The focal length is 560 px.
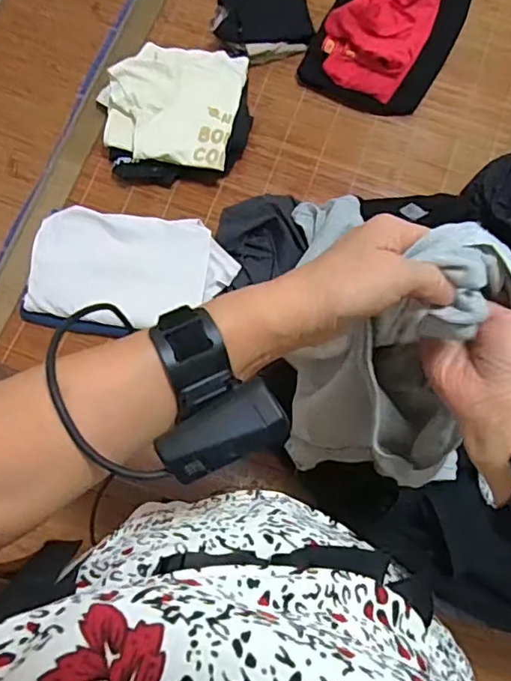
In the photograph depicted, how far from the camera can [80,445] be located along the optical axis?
0.997 ft

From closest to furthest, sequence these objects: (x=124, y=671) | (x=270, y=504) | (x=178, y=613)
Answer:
(x=124, y=671) → (x=178, y=613) → (x=270, y=504)

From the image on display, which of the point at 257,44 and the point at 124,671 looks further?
the point at 257,44

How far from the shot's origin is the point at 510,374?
0.38m

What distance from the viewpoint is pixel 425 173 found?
96.8cm

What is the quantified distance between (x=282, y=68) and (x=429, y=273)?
0.81 m

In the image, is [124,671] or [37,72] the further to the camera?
[37,72]

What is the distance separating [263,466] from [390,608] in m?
0.51

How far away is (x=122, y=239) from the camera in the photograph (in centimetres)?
88.8

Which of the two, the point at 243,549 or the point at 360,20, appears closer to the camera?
the point at 243,549

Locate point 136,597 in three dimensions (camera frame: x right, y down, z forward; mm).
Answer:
(-48, 103, 227)

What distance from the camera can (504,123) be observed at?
3.238 feet

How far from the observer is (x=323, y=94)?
101.0 centimetres

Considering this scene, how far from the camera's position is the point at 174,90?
92.6 centimetres

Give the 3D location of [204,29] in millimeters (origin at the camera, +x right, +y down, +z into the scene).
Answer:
(-92, -567, 1026)

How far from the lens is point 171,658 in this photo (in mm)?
201

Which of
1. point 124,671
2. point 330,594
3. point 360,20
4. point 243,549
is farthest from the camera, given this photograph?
point 360,20

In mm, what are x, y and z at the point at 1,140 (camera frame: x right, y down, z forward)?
(-690, -545, 1533)

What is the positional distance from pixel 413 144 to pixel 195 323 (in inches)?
31.62

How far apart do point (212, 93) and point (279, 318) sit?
0.73 m

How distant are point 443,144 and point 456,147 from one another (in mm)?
24

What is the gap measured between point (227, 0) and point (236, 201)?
36.7 cm

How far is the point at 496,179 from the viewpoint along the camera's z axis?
888 millimetres
